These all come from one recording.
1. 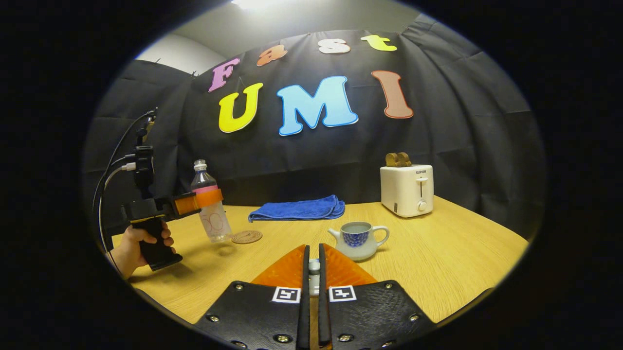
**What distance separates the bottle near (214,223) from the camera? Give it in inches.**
~10.5 inches.

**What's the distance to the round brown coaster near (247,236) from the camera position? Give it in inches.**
~15.1 inches.

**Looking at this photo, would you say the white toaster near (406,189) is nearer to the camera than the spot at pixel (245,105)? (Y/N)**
Y.

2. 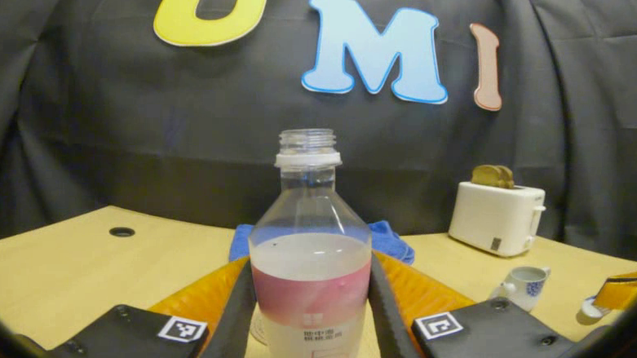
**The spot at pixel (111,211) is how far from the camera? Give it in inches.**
~20.0 inches.

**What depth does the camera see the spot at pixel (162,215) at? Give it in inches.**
~21.1 inches.

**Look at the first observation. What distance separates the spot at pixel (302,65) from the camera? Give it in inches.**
~25.0 inches.

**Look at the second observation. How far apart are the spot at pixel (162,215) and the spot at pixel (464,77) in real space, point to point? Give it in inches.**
~35.2 inches.

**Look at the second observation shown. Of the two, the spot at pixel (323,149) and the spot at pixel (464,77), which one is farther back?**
The spot at pixel (464,77).

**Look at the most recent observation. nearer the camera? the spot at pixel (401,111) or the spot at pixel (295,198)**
The spot at pixel (295,198).

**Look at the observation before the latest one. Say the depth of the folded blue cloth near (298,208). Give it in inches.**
~22.9 inches.

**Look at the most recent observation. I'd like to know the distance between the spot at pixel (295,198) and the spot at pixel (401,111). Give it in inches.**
~21.1 inches.

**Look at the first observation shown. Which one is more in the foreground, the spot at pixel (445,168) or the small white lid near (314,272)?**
The small white lid near (314,272).

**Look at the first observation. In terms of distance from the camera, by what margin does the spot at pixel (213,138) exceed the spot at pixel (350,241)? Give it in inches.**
~18.6 inches.

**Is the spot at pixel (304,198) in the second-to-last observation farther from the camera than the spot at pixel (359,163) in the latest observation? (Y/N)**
Y.

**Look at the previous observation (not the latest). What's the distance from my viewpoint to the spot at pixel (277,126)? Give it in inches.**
~26.0 inches.

